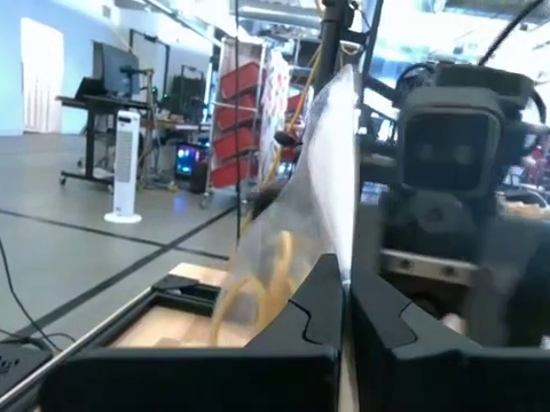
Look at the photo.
3D distance between the spot at pixel (6, 311) and the spot at pixel (71, 210) (meters): 1.71
3D distance between the spot at pixel (122, 271) and the spot at pixel (400, 184) (meters): 2.42
3D distance between the spot at pixel (53, 333) and the spot at pixel (95, 183) (meters): 2.96
farther object (the spot at pixel (212, 155) | the spot at pixel (400, 184)): spot at pixel (212, 155)
depth at the spot at pixel (95, 183) (meters): 4.35
further back: the spot at pixel (6, 311) or the spot at pixel (71, 210): spot at pixel (71, 210)
further back: the spot at pixel (53, 333) or the spot at pixel (122, 271): spot at pixel (122, 271)
